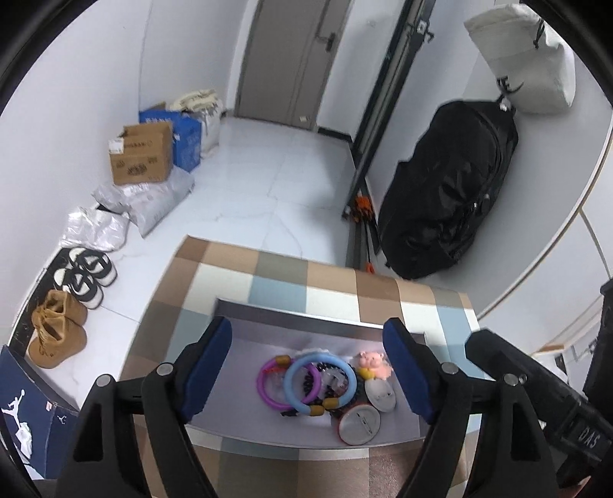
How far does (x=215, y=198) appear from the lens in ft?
3.358

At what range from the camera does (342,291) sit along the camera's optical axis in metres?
0.281

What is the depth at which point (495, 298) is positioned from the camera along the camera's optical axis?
352 mm

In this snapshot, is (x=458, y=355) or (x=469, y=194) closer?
(x=458, y=355)

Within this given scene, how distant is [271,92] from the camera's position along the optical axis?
6.021 feet

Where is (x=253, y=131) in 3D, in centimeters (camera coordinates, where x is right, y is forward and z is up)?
(-44.3, 175.5, 109.6)

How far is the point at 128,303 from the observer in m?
0.580

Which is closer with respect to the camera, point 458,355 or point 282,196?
point 458,355

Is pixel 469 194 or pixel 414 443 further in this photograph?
pixel 469 194

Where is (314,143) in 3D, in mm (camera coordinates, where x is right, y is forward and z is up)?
(74, 1861, 1017)

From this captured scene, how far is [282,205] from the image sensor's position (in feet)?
3.636

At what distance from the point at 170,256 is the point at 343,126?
6.762ft

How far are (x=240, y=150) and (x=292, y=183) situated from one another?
1.717 feet

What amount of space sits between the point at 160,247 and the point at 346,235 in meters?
0.788

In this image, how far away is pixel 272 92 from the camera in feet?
6.019

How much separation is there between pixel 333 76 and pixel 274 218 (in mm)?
1719

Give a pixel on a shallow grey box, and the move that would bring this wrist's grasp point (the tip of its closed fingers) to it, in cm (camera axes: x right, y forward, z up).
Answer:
[307, 318], offset (0.1, 4.3, -0.8)

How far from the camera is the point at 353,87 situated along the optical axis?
5.745 ft
